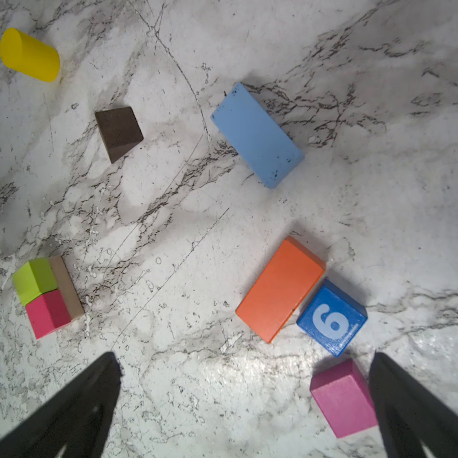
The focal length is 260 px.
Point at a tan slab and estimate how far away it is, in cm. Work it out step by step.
Location: (60, 271)
Endpoints: (53, 256), (78, 317)
Apparent size = √((78 - 53)² + (317 - 256)²) = 66 px
Real size ≈ 5.9 cm
Depth = focal length × real size / apparent size = 260 × 5.9 / 66 = 23.2 cm
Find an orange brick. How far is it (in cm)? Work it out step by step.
Location: (293, 271)
Endpoints: (249, 326), (309, 250)
Apparent size = √((309 - 249)² + (326 - 250)²) = 97 px
Real size ≈ 6.1 cm
Depth = focal length × real size / apparent size = 260 × 6.1 / 97 = 16.4 cm
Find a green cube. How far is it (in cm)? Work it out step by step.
Location: (34, 281)
Endpoints: (16, 289), (51, 270)
Apparent size = √((51 - 16)² + (289 - 270)²) = 40 px
Real size ≈ 3.4 cm
Depth = focal length × real size / apparent size = 260 × 3.4 / 40 = 22.1 cm
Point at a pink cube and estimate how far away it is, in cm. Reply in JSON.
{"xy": [339, 389], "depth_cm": 15.3}
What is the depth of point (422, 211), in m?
0.144
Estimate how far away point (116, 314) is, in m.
0.230
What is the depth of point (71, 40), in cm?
22.9
